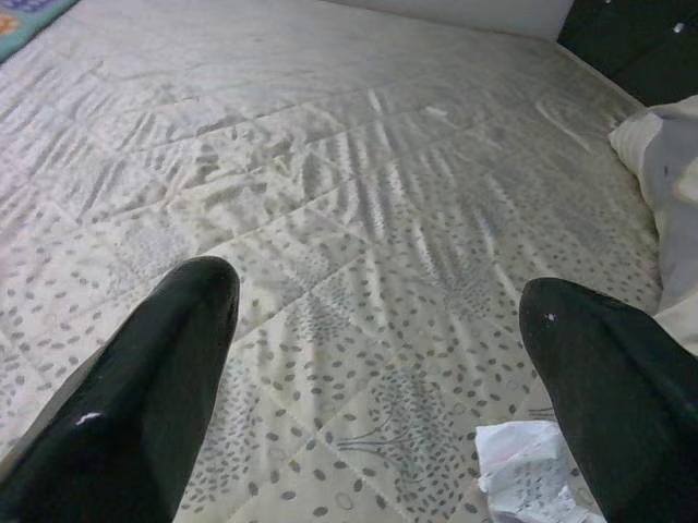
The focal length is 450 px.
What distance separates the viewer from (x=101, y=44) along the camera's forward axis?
708mm

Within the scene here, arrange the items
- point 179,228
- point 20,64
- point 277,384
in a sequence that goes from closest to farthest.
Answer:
point 277,384
point 179,228
point 20,64

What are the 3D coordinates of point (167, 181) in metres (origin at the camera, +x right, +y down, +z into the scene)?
(-0.202, -0.088, 0.478)

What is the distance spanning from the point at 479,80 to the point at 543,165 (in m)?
0.338

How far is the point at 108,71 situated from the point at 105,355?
0.723 metres

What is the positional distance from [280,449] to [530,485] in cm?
16.1

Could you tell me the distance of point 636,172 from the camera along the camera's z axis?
70.6cm

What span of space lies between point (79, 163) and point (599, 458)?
53.7cm

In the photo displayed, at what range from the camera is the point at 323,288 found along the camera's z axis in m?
0.404

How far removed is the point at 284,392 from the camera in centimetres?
32.1

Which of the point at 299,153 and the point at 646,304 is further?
the point at 299,153

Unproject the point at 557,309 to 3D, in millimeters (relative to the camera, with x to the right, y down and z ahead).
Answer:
(41, 9, 89)

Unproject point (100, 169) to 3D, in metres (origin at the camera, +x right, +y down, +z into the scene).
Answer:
(-0.270, -0.100, 0.472)

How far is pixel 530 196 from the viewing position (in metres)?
0.612

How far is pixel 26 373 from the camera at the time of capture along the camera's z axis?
29.7 centimetres

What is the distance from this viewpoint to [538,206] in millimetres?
595

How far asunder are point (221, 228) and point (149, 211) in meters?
0.073

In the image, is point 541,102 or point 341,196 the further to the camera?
point 541,102

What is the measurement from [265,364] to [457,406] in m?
0.149

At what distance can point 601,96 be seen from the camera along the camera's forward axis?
103.1 centimetres

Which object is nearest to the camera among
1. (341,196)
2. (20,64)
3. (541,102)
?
(341,196)

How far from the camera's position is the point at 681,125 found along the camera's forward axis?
2.104ft

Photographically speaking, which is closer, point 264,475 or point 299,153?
point 264,475
